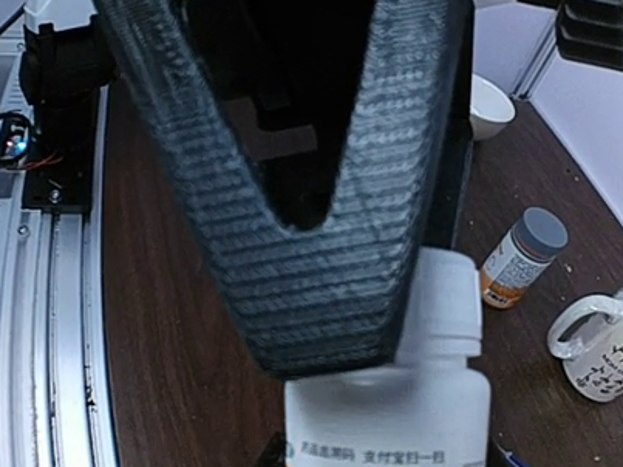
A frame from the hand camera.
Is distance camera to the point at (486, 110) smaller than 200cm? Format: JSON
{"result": true}
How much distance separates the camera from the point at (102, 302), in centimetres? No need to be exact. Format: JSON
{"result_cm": 42}
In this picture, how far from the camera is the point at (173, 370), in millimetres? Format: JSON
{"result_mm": 400}
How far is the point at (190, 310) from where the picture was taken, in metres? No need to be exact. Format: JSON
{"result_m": 0.44}
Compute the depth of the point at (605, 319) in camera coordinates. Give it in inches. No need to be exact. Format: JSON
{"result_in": 17}
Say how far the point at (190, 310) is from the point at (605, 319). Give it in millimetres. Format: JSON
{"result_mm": 374}
